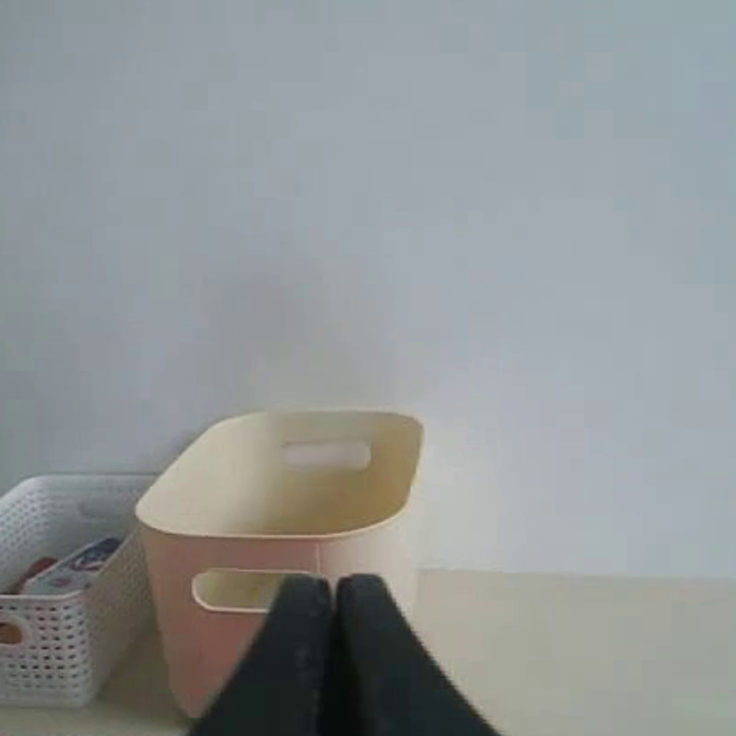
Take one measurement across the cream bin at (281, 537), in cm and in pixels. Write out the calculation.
Actual size: about 16.3 cm
Edges: (151, 578), (409, 529)
Apparent size = sqrt((409 - 151)^2 + (578 - 529)^2) = 263 px
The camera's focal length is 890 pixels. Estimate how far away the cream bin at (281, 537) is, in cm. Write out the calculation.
Depth = focal length * actual size / apparent size = 890 * 16.3 / 263 = 55.2 cm
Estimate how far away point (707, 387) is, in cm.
67.3
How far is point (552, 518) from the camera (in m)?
0.73
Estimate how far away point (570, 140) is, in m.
0.64
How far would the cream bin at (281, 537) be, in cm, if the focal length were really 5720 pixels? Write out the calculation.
Depth = focal length * actual size / apparent size = 5720 * 16.3 / 263 = 354.5 cm
